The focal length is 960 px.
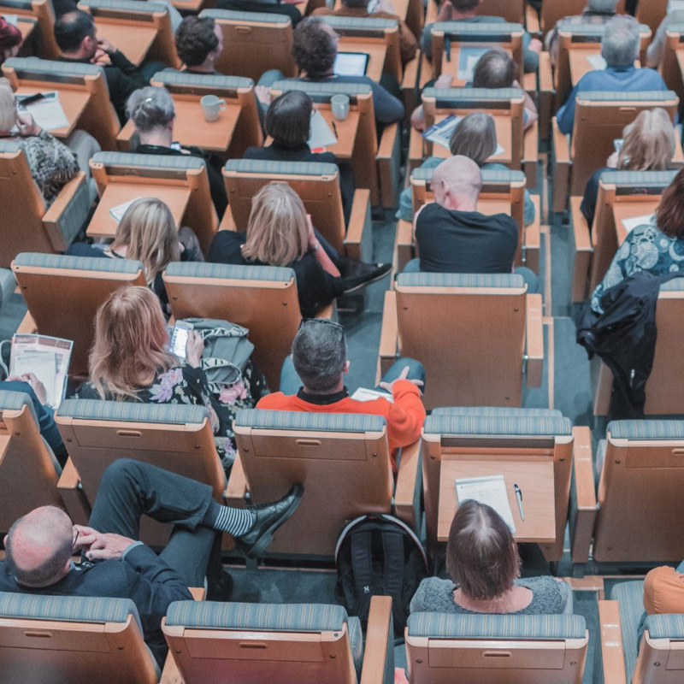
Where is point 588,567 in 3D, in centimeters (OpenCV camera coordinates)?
(82, 75, 320)

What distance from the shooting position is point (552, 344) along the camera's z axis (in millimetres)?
4195

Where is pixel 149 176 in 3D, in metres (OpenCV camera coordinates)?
(-0.81, -0.69, 4.02)

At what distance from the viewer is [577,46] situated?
16.5 feet

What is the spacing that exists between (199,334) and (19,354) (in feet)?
2.16

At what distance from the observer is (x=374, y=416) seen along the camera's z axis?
2.71 m

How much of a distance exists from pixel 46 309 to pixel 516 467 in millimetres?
1792

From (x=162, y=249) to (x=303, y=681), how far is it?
1827 millimetres

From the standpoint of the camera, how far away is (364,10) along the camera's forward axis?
5.48m

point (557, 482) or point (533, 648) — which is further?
point (557, 482)

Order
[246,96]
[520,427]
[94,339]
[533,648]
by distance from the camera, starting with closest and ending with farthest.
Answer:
[533,648], [520,427], [94,339], [246,96]

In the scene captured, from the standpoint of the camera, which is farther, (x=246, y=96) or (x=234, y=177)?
(x=246, y=96)

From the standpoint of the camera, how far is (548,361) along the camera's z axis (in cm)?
412

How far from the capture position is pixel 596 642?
2898 millimetres

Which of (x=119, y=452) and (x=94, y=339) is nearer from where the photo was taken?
(x=119, y=452)

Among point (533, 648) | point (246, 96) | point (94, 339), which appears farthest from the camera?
point (246, 96)

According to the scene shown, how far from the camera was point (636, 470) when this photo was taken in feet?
8.86

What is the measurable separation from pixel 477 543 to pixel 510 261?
1.57 meters

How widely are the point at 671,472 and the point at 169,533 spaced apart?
5.19ft

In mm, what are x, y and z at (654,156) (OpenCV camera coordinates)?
(1242, -739, 3816)

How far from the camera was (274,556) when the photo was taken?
328 cm

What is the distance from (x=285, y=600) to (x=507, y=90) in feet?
8.19

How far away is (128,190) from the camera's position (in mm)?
4016
